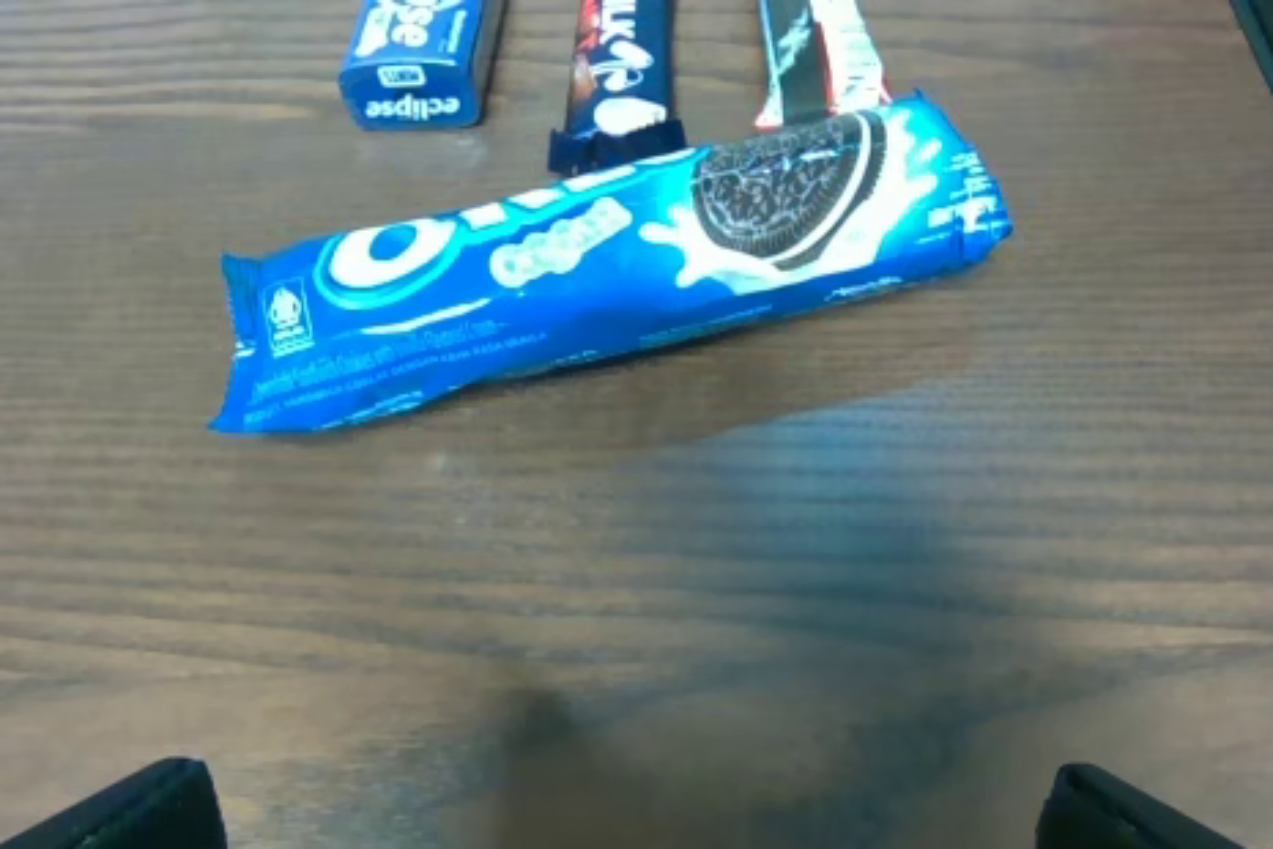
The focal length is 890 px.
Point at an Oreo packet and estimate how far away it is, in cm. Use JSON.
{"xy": [683, 245], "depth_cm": 19.3}
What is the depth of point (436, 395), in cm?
20.9
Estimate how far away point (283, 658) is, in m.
0.19
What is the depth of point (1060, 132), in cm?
25.2
